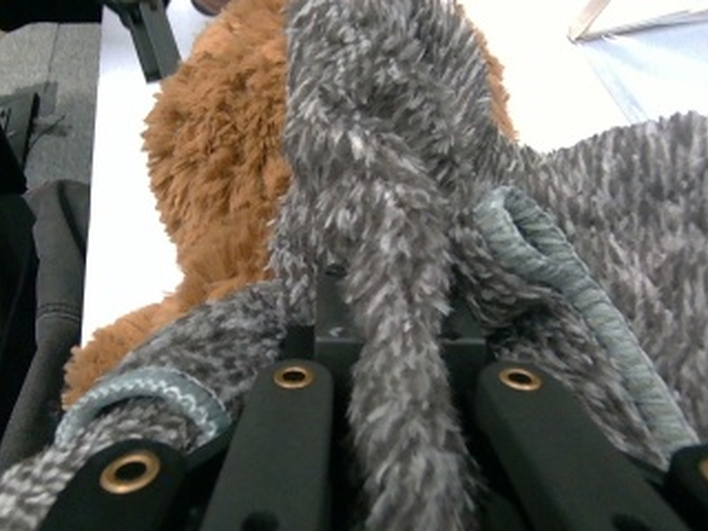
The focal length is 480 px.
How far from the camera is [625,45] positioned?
313 millimetres

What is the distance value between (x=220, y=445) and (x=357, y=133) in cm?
5.9

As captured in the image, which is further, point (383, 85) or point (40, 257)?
point (40, 257)

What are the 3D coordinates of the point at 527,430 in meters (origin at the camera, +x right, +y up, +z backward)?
(0.022, -0.021, -0.062)

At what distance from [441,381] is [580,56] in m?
0.31

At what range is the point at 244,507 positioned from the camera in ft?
0.16

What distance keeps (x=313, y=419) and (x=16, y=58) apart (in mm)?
1816

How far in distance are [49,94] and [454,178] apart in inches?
62.47

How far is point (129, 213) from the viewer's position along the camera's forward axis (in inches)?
9.69

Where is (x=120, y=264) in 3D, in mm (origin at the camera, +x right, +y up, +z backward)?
(-115, 1, -230)

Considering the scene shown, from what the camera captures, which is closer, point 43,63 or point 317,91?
point 317,91

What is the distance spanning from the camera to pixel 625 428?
9.1 centimetres

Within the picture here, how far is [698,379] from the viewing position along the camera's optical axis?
0.418ft

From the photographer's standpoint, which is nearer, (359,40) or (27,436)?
(359,40)

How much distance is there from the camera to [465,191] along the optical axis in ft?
0.34

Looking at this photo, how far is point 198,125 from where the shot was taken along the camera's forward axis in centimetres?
17.5

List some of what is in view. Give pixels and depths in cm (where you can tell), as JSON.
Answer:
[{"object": "toy", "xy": [217, 155]}, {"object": "grey knit", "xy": [638, 222], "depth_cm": 14.5}]

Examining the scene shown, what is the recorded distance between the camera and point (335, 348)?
0.256 feet
